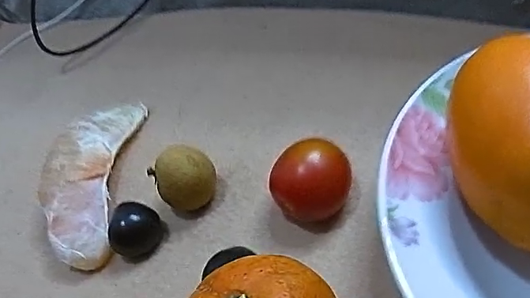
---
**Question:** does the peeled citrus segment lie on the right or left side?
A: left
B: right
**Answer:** A

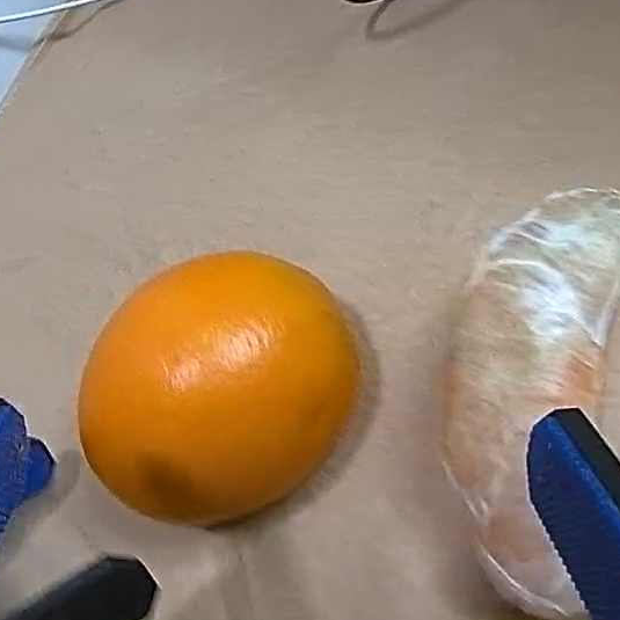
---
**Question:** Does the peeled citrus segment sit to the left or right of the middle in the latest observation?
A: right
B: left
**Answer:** A

